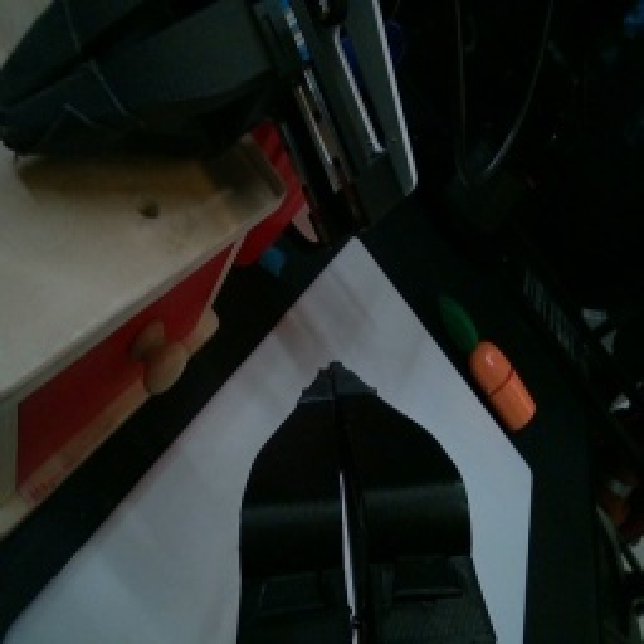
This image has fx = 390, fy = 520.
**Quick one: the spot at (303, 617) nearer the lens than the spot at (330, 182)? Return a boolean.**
true

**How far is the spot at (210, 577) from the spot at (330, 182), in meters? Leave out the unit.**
0.167

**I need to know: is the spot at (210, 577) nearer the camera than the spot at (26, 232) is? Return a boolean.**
false

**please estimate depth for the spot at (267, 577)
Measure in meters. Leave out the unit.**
0.071

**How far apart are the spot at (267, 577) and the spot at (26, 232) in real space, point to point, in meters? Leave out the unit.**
0.113

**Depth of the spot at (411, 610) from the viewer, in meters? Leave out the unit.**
0.067

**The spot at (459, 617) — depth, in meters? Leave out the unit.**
0.065

